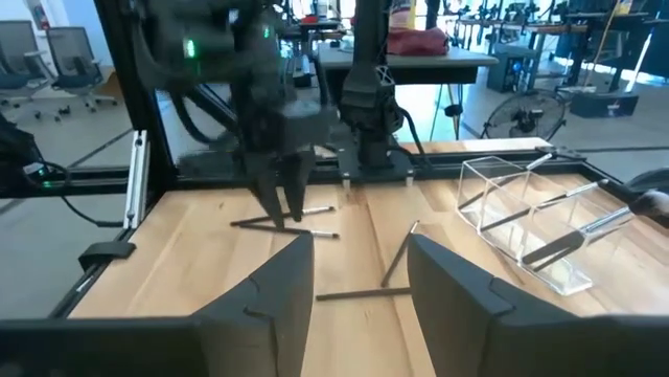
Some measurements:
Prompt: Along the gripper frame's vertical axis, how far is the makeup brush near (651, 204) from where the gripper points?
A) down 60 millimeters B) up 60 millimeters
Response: A

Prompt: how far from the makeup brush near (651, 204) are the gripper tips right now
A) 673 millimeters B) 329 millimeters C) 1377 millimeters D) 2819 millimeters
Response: B

